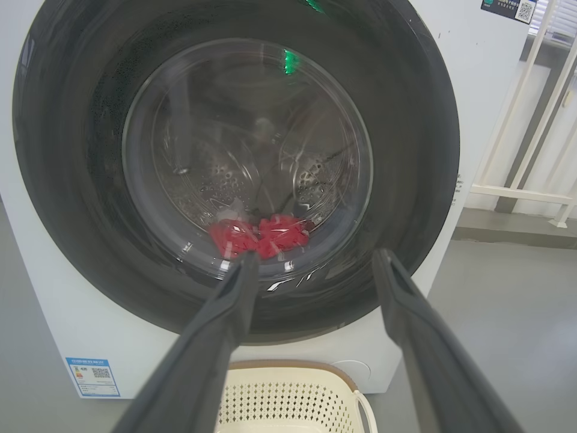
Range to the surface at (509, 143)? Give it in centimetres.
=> 124.2
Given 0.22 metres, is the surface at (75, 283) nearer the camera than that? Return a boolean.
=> false
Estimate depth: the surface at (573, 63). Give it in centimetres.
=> 104.8
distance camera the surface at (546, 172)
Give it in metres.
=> 1.286
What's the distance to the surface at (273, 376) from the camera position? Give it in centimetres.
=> 49.4
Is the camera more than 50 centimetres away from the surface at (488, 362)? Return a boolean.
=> true
